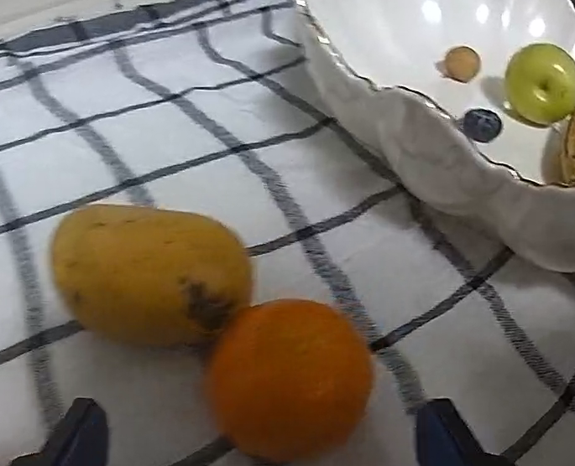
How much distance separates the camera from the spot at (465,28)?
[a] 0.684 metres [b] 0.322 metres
[b] 0.322 metres

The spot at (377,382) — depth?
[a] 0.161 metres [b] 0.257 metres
[a] 0.161 metres

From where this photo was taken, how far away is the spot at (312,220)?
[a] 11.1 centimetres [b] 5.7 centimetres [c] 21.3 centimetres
[c] 21.3 centimetres

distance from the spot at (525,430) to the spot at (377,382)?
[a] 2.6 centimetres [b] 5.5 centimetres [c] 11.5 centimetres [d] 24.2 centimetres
[b] 5.5 centimetres

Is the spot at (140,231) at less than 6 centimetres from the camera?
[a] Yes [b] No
[b] No

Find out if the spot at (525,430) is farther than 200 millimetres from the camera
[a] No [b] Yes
[a] No

